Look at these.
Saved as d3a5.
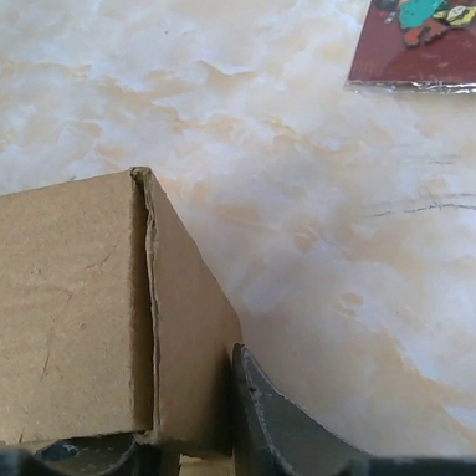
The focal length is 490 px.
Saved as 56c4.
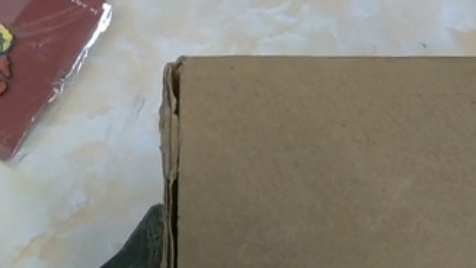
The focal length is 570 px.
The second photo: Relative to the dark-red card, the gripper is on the right.
